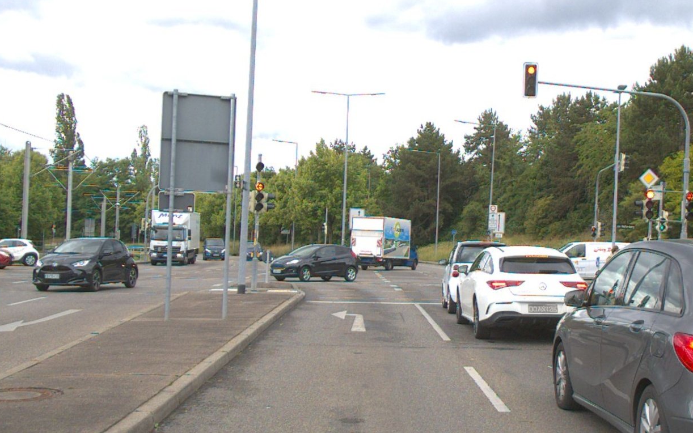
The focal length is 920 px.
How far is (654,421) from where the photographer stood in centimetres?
588

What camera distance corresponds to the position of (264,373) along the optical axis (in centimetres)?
1050

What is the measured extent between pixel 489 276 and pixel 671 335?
8807 mm

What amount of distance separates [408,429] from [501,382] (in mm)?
2772

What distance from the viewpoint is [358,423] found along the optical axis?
7574 mm

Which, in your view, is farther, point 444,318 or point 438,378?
point 444,318

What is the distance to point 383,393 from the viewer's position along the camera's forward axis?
913cm

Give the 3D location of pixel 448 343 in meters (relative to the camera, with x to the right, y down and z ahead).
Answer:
(1.54, 1.82, 13.69)

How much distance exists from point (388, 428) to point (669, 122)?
70.6 m

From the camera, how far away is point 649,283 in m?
6.46

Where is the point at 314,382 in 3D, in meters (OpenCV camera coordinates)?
(-0.34, 1.69, 9.75)

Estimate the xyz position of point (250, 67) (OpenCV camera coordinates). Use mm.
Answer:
(-2427, -3614, 23561)

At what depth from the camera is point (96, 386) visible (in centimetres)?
848

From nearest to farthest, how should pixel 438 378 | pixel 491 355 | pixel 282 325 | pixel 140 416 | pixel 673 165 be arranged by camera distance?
pixel 140 416, pixel 438 378, pixel 491 355, pixel 282 325, pixel 673 165

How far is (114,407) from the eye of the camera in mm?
7444

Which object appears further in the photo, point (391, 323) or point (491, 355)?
point (391, 323)

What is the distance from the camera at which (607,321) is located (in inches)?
277

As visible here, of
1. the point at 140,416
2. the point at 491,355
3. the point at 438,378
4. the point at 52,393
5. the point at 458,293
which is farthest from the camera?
the point at 458,293

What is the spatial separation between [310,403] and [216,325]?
6.33m

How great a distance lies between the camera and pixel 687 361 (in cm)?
533

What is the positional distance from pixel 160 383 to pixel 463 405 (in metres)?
2.85

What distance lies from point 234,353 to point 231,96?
5.73 m
